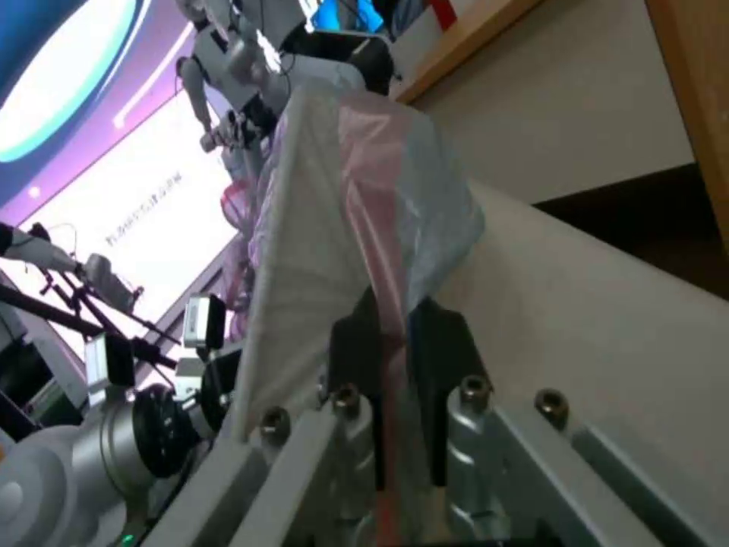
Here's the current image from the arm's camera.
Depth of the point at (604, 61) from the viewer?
~12.7 inches

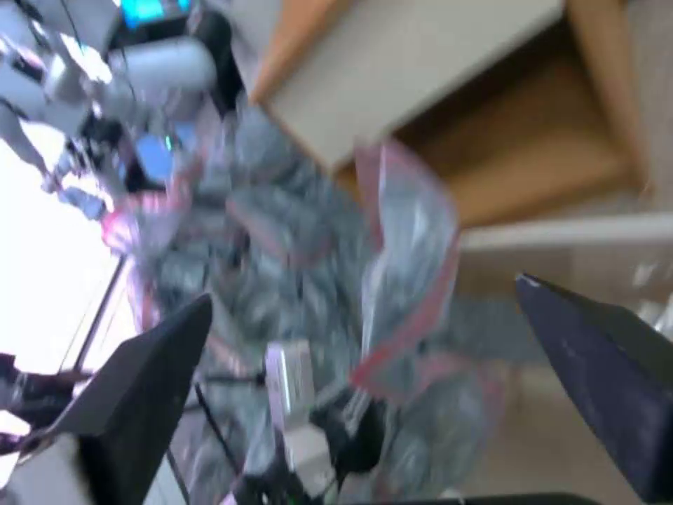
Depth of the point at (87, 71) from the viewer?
~50.0 inches

